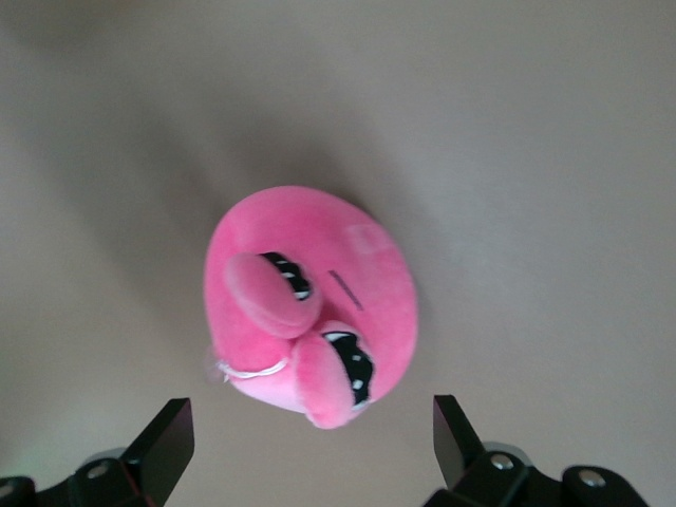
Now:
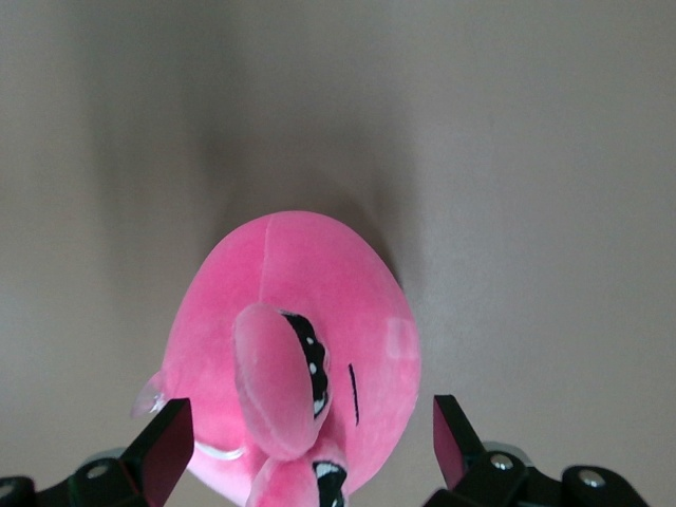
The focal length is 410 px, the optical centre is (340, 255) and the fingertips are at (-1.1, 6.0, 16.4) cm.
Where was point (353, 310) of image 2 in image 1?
[313, 233]
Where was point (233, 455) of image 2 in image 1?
[279, 364]
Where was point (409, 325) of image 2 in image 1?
[370, 227]
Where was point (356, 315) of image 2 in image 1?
[318, 235]
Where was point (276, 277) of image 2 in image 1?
[248, 240]
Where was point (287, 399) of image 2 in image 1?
[267, 291]
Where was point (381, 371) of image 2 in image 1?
[360, 265]
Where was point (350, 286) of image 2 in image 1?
[303, 219]
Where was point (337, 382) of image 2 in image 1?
[322, 283]
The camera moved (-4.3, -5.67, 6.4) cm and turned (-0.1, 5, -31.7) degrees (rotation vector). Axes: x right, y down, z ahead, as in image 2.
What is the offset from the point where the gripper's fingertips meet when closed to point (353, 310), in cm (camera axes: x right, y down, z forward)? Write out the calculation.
Match in image 1: (313, 233)
Lens distortion: small
Corrected for the turn = (313, 233) rotated by (0.1, -5, 31.7) degrees = (295, 211)
Disparity in y = 211 - 310 = -99 px
Pixels from centre = 211 - 255 = -44 px
Depth = (focal length * move down - pixels from centre * move ahead) / disparity = (410 * (-5.67) - (-44) * 6.4) / (-99) = (-2324.7 - (-281.6)) / (-99) = -2043.1 / (-99) = 20.6 cm
Right of the camera = (x - centre x) * depth / focal length = (353 - 340) * 20.6 / 410 = 0.7 cm
Down from the camera = (y - centre y) * depth / focal length = (310 - 255) * 20.6 / 410 = 2.8 cm
From the fingertips = (right, down, depth) - fingertips = (0.7, 2.8, 20.6) - (-1.1, 6.0, 16.4) = (1.8, -3.2, 4.2) cm
If I closed now, would that point be between the fingertips? no
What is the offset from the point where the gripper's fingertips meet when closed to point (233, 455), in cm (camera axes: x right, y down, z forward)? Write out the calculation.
Match in image 1: (279, 364)
Lens distortion: small
Corrected for the turn = (279, 364) rotated by (0.1, -5, 31.7) degrees = (194, 307)
Disparity in y = 307 - 455 = -148 px
Pixels from centre = 307 - 255 = 52 px
Depth = (focal length * move down - pixels from centre * move ahead) / disparity = (410 * (-5.67) - 52 * 6.4) / (-148) = (-2324.7 - 332.8) / (-148) = -2657.5 / (-148) = 18.0 cm
Right of the camera = (x - centre x) * depth / focal length = (233 - 340) * 18.0 / 410 = -4.7 cm
Down from the camera = (y - centre y) * depth / focal length = (455 - 255) * 18.0 / 410 = 8.8 cm
From the fingertips = (right, down, depth) - fingertips = (-4.7, 8.8, 18.0) - (-1.1, 6.0, 16.4) = (-3.6, 2.8, 1.6) cm
If I closed now, would that point be between the fingertips? no
